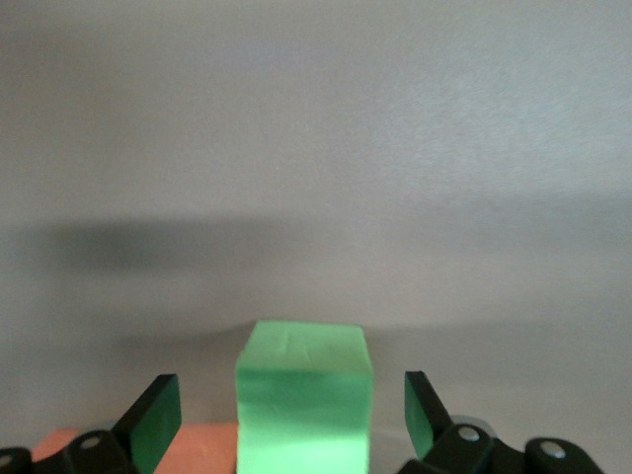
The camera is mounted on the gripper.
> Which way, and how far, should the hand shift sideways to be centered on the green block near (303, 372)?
Right 0.2 inches.
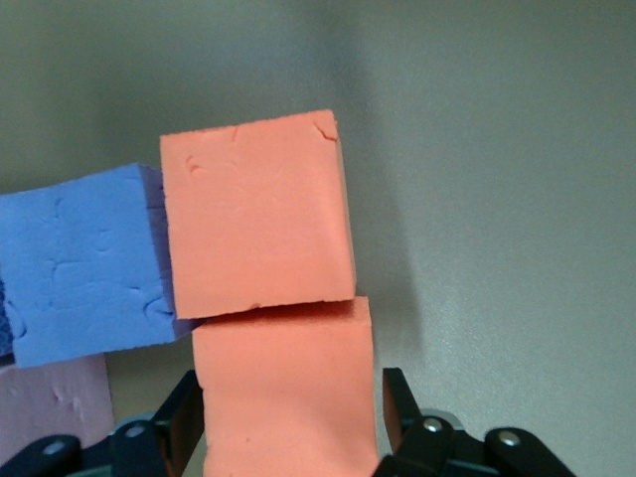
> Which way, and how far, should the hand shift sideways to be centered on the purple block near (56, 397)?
Left 4.0 inches.
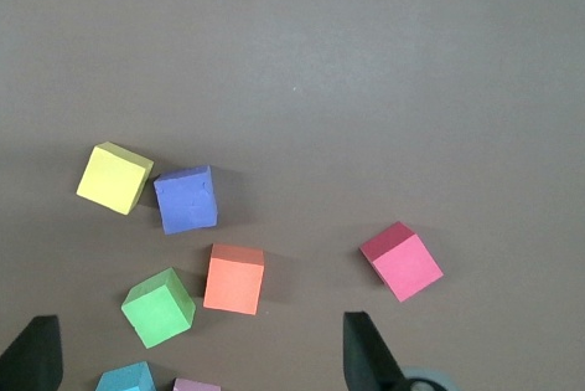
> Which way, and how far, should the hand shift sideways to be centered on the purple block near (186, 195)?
Left 1.6 inches.
